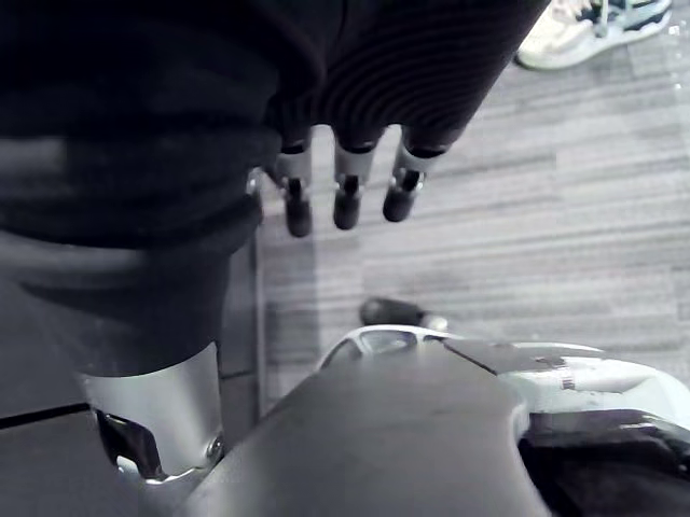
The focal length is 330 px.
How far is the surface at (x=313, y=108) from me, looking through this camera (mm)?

89 millimeters.

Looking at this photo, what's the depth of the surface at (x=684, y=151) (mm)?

It's about 473 millimeters away.

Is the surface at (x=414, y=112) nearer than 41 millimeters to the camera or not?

Nope

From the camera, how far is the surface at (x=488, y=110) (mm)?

Around 568 millimeters.

